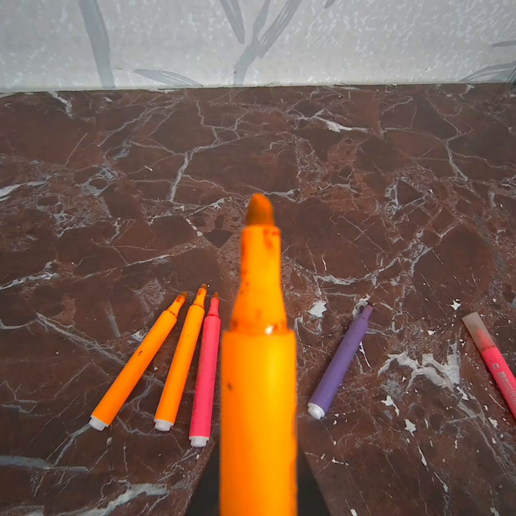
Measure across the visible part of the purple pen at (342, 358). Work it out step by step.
Actual size ≈ 11.9 cm
Edge pixels: (312, 417), (369, 305)
Apparent size = √((369 − 312)² + (417 − 305)²) = 126 px
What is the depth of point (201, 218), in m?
0.353
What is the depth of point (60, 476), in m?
0.222
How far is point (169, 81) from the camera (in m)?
0.492
